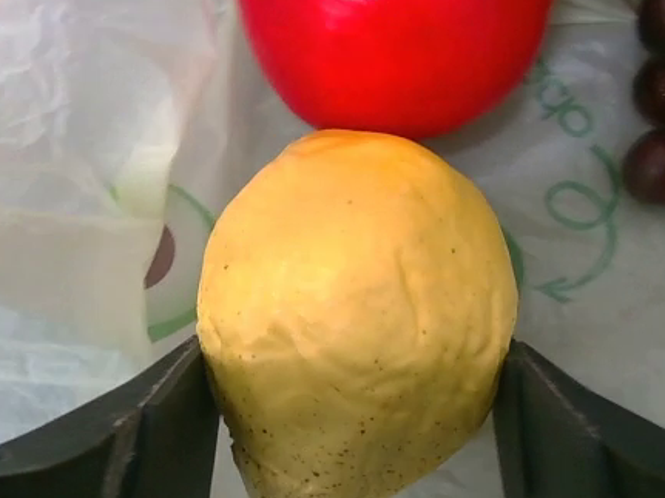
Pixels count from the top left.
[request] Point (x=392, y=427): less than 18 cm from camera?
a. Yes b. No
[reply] a.
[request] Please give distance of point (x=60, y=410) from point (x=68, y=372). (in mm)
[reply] 14 mm
